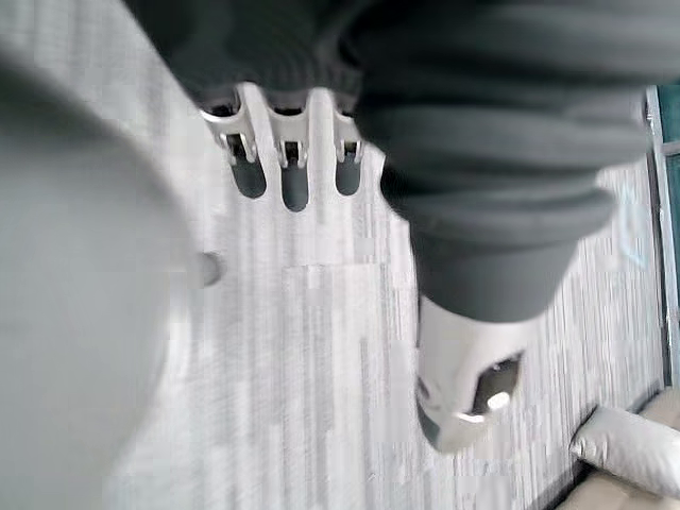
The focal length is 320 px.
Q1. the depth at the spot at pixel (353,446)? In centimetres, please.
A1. 76.3 centimetres

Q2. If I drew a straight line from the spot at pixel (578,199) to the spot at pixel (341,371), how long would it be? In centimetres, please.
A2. 74.1 centimetres

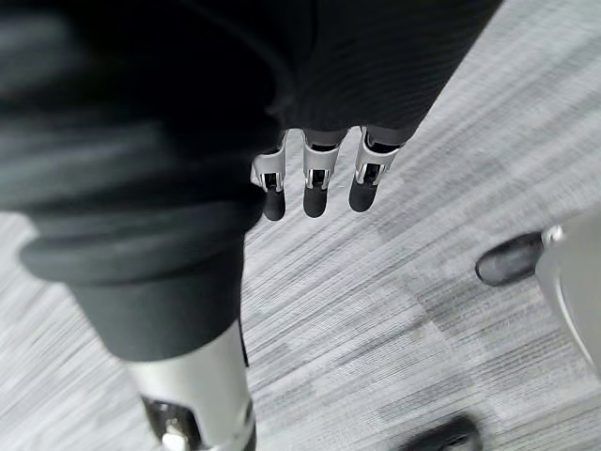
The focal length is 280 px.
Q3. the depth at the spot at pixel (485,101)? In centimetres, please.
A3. 50.3 centimetres

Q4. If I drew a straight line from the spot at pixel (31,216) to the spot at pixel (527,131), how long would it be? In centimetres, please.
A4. 64.3 centimetres

